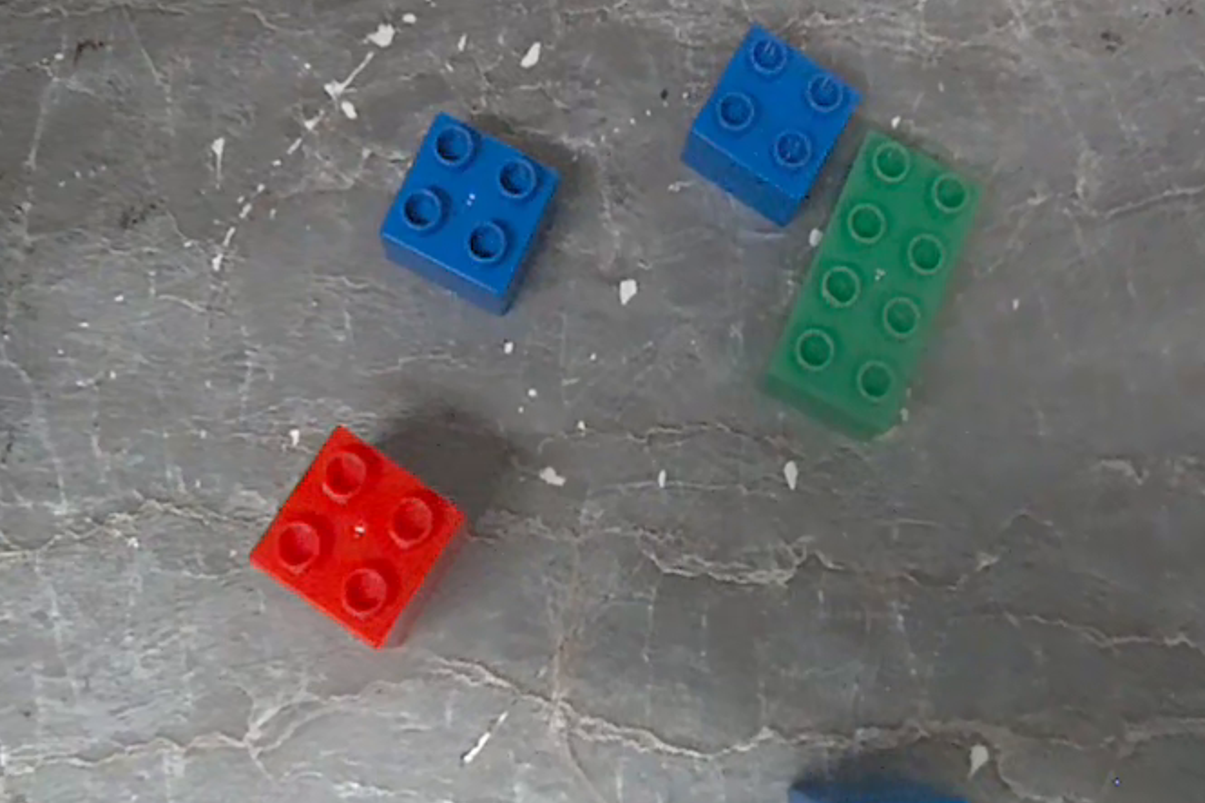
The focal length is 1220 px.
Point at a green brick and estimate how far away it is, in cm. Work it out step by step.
Location: (903, 216)
Endpoints: (823, 419), (927, 156)
Span in pixels = √((927 - 823)² + (419 - 156)²) = 283 px
True span ≈ 6.6 cm
Distance = focal length · true span / span in pixels = 1220 · 6.6 / 283 = 28.5 cm
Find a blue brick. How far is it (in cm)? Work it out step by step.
Location: (468, 216)
Endpoints: (437, 281), (506, 143)
Span in pixels = √((506 - 437)² + (281 - 143)²) = 154 px
True span ≈ 3.4 cm
Distance = focal length · true span / span in pixels = 1220 · 3.4 / 154 = 26.9 cm
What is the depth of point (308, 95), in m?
0.30
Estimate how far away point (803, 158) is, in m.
0.29
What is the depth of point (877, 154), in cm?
29.4
